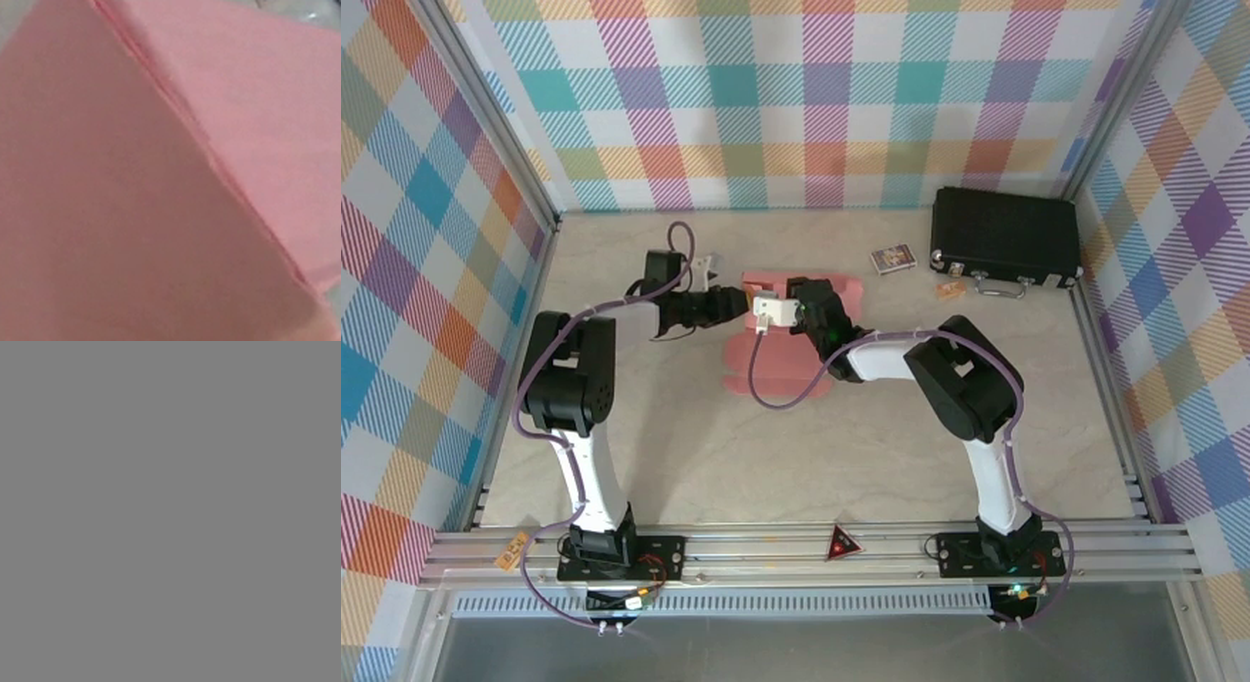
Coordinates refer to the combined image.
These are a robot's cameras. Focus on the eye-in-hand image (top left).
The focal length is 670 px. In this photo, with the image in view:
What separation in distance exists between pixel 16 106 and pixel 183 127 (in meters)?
0.021

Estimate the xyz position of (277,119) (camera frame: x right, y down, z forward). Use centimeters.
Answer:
(1.1, -0.5, 7.9)

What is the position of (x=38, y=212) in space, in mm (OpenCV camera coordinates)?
(-15, 5, 73)

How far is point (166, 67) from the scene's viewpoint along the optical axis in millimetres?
66

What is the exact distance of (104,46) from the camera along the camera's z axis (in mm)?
67

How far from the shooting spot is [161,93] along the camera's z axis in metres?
0.064

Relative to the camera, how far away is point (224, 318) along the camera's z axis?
0.205 ft

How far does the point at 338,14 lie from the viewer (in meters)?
0.450

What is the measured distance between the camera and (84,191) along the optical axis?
69 mm

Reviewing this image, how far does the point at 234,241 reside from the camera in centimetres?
6.2

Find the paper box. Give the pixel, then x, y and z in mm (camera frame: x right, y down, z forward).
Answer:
[77, 266], at (-10, 10, 70)

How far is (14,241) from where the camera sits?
0.075 m

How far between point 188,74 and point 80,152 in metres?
0.013

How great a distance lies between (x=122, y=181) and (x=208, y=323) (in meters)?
0.016
